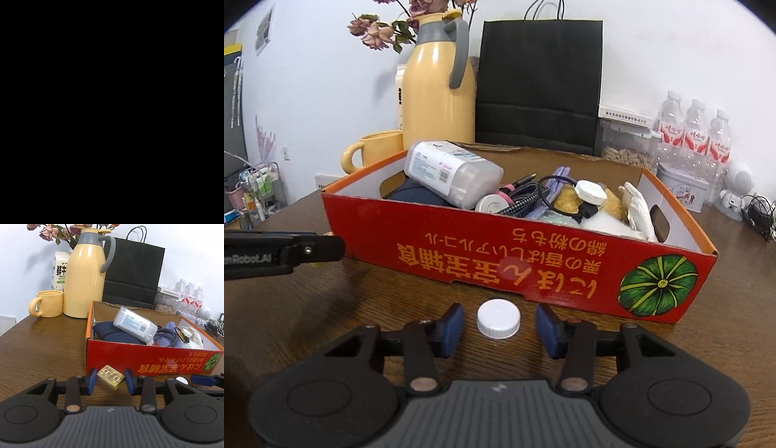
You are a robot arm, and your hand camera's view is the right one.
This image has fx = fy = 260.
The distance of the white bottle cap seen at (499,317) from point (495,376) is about 1.6in.
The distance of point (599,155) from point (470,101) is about 10.4in.
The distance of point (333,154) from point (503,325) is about 44.5in.
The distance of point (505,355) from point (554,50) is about 19.8in.
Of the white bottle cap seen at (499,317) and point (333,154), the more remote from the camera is point (333,154).
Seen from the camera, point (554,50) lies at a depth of 14.6in.
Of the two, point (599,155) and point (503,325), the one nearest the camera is point (503,325).
